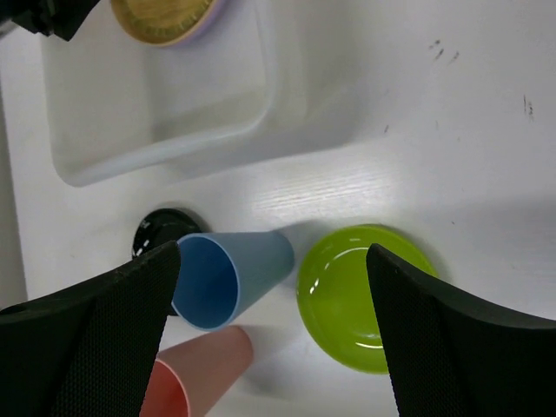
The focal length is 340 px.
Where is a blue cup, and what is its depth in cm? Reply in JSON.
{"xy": [213, 261], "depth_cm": 36.1}
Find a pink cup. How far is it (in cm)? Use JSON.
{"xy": [194, 373], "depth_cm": 33.5}
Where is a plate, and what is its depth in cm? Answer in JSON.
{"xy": [334, 301], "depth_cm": 36.9}
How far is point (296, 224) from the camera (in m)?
0.39
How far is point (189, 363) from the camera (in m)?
0.34
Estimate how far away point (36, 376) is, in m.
0.07
